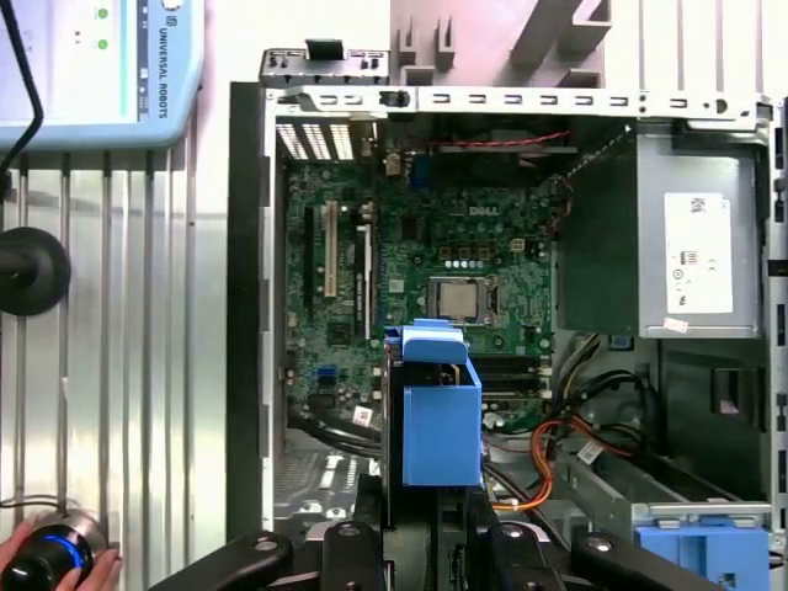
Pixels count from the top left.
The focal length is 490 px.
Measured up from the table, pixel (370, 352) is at 0.018 m.
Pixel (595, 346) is 0.031 m above the table.
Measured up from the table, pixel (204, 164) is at 0.000 m.
